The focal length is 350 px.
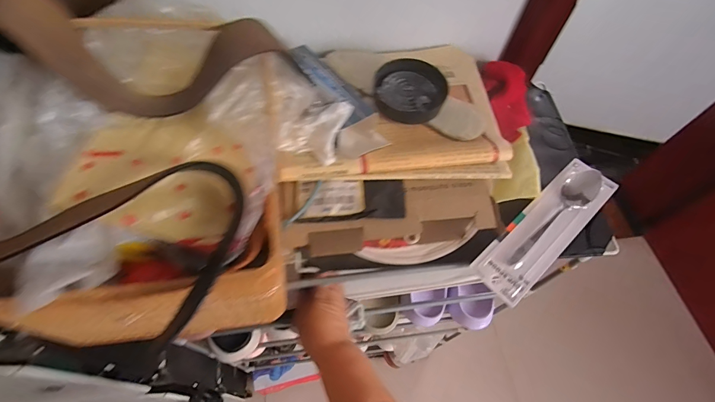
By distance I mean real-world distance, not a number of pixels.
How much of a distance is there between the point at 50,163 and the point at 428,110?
0.371m

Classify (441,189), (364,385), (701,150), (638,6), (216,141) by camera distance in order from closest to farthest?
(216,141), (364,385), (441,189), (701,150), (638,6)

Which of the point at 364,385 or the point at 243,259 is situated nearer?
the point at 243,259

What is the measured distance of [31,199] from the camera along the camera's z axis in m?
0.253

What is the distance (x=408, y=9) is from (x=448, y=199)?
1.112ft

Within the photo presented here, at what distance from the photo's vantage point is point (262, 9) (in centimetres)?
55.0

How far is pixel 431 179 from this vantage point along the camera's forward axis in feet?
1.347

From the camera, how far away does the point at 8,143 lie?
0.251 m

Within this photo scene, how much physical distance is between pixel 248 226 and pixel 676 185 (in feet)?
5.734

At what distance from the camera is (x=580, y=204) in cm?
44.5

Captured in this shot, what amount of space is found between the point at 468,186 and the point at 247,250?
26.3cm

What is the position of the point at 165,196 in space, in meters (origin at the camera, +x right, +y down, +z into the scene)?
(-0.149, -0.003, 0.272)

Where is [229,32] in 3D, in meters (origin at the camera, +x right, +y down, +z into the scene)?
(-0.105, -0.139, 0.289)

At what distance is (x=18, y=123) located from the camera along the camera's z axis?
0.251 metres

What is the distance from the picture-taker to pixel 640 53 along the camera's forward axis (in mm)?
1569

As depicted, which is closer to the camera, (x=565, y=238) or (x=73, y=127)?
(x=73, y=127)

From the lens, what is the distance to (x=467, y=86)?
48.0 centimetres

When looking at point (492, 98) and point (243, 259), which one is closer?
point (243, 259)

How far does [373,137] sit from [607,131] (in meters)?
1.873

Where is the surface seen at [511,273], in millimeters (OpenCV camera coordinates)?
(182, 86, 414)

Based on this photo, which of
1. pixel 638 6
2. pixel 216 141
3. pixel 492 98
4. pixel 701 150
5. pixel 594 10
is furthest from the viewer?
pixel 594 10

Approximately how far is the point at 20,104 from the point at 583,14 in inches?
88.54

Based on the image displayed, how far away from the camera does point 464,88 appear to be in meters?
0.476
